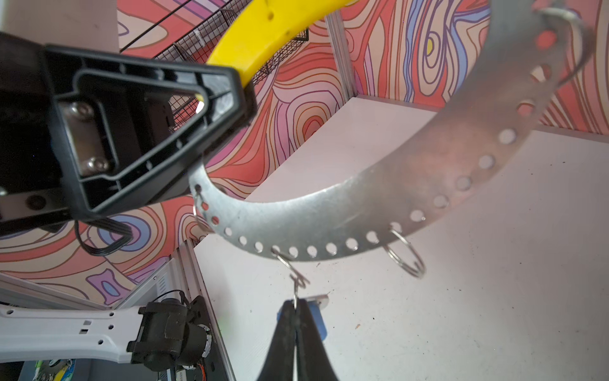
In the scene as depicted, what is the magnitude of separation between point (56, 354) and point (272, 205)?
415 mm

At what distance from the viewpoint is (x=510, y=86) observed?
0.059 metres

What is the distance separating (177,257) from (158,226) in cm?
10.2

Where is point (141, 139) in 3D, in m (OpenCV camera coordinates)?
(-0.075, -0.024, 0.107)

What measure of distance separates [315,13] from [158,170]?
8.0 centimetres

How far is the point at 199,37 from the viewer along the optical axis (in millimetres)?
469

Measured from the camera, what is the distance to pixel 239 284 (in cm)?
48.9

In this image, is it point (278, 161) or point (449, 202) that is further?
point (278, 161)

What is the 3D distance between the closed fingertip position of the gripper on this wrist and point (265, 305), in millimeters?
383

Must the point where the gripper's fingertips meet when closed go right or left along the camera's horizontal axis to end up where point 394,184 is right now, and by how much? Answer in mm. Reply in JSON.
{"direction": "right", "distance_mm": 36}

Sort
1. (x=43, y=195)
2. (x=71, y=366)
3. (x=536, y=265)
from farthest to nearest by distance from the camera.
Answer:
(x=71, y=366), (x=536, y=265), (x=43, y=195)

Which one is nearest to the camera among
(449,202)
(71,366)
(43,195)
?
(449,202)

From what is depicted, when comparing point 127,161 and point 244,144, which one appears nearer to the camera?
point 127,161

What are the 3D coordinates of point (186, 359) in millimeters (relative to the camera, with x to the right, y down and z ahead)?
(-188, 281, 377)

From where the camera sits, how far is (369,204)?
3.01 inches

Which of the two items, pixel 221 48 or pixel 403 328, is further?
pixel 403 328

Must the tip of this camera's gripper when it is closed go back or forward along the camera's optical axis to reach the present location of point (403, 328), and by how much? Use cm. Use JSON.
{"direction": "forward", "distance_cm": 22.6}

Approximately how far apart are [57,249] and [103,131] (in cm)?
63.6

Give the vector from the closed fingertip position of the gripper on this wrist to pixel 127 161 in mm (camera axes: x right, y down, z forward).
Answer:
(-74, -63, 2)

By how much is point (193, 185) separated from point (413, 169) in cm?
9.2

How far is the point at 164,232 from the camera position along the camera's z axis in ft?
2.041

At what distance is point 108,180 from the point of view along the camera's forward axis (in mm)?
92

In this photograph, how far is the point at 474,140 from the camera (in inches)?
2.50

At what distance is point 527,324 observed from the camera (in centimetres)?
27.2

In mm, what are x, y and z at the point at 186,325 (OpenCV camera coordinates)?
(-193, 232, 391)

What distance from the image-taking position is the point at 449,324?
0.301 m

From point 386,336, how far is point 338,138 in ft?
1.608
